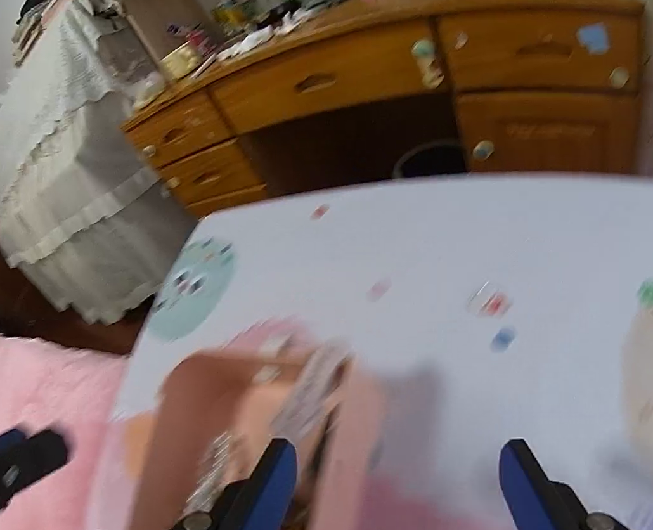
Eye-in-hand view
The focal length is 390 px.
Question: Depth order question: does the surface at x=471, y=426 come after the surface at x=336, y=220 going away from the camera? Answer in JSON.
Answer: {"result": false}

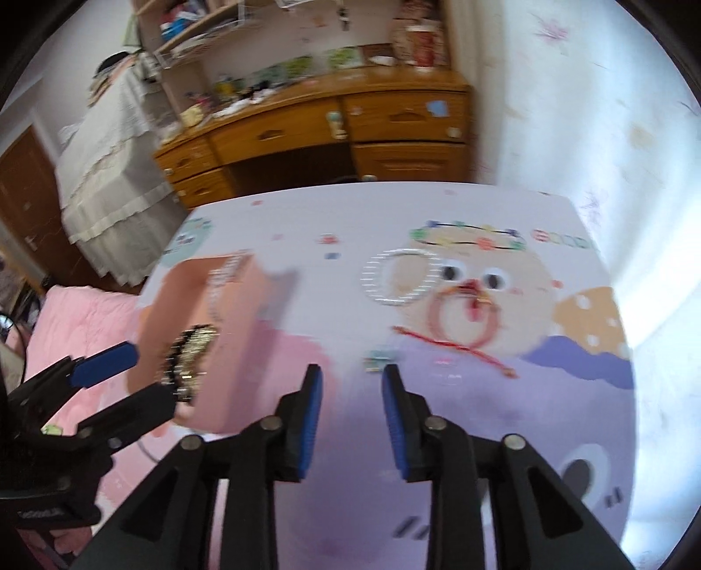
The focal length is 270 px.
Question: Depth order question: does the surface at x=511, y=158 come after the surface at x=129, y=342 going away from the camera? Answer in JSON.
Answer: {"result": true}

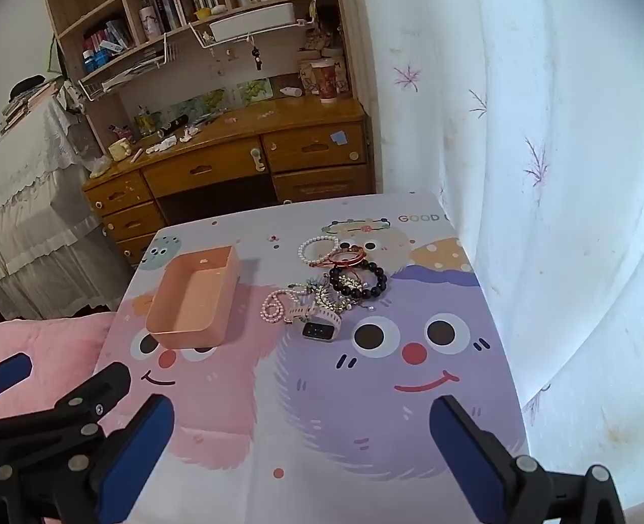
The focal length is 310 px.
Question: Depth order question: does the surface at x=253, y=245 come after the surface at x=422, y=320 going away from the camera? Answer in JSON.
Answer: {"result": true}

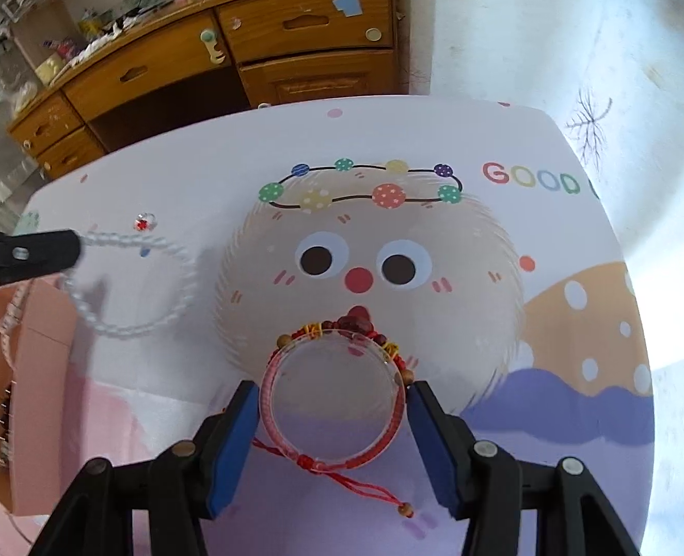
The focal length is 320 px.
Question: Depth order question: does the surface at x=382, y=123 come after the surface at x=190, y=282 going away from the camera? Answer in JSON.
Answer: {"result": true}

